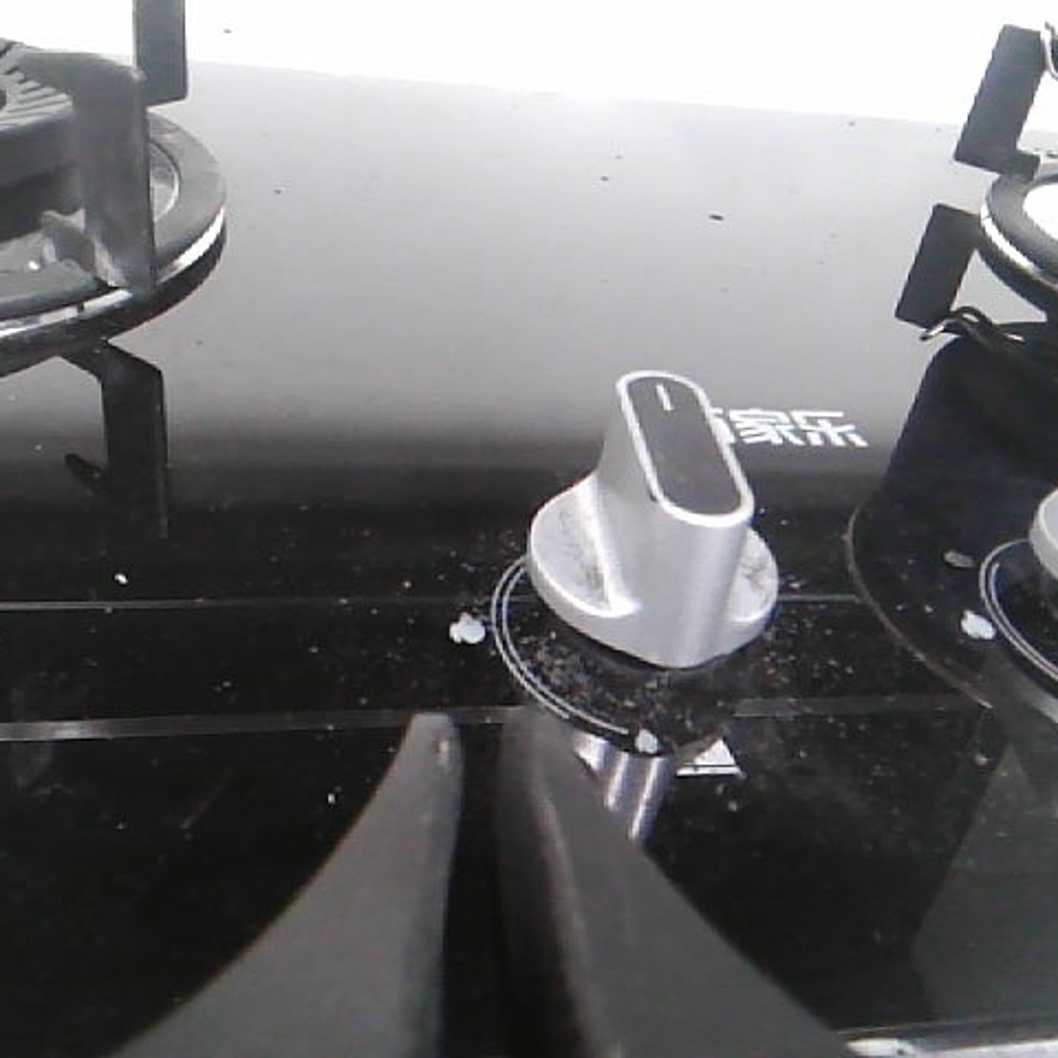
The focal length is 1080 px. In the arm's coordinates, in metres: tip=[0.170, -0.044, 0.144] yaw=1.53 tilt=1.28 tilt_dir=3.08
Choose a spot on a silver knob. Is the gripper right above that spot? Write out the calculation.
Silver knob: pixel (655, 532)
Where the gripper would land: (449, 979)
Gap right in the image ~ 0.027 m
Gap up in the image ~ 0.053 m
Image right, in the arm's axes = (cos(yaw), sin(yaw)) = (cos(1.53), sin(1.53)) = (0.041, 0.999)
Image up, in the arm's axes = (-sin(yaw), cos(yaw)) = (-0.999, 0.041)
Move = gap right * image right + gap up * image up = 0.027 * (0.041, 0.999) + 0.053 * (-0.999, 0.041) = (-0.052, 0.029) m
New position = tip + move = (0.170, -0.044) + (-0.052, 0.029) = (0.118, -0.015) m
Distance to move = sqrt((-0.052)**2 + 0.029**2) = 0.060 m
Lined up (within 0.02 m)? 0.060 >= 0.02, so no
